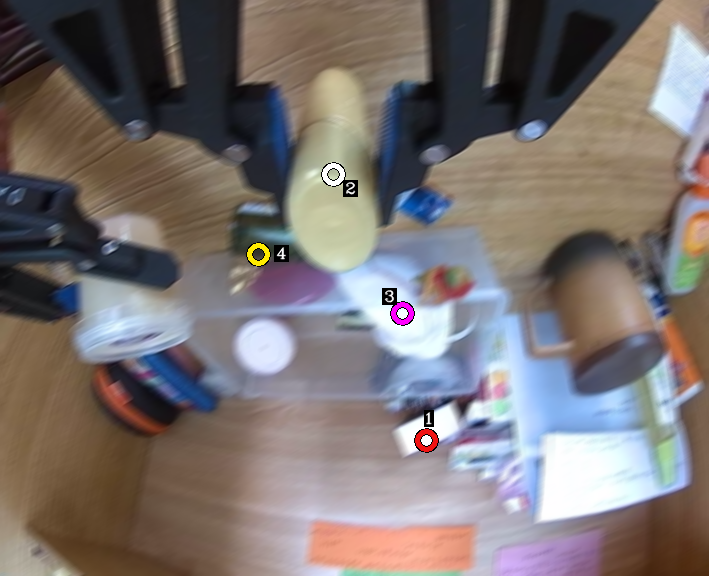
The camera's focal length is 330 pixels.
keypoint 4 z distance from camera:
22.9 cm
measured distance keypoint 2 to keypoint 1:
32.3 cm
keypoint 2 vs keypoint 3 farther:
Keypoint 3
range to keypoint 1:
32.8 cm
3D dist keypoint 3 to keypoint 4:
11.0 cm
